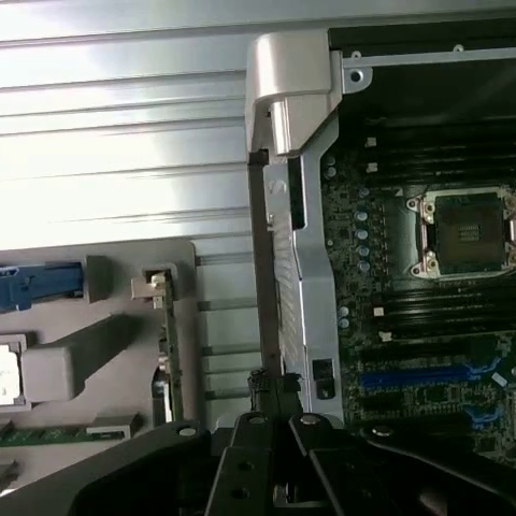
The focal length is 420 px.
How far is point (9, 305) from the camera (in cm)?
22.0
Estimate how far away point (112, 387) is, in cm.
36.7
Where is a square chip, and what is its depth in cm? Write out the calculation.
Pixel: (470, 220)
Endpoints: (467, 195), (472, 273)
Apparent span = sqrt((472 - 467)^2 + (273 - 195)^2) = 78 px
True span: about 6.5 cm
Distance = focal length * true span / apparent span = 420 * 6.5 / 78 = 35.0 cm
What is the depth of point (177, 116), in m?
0.365
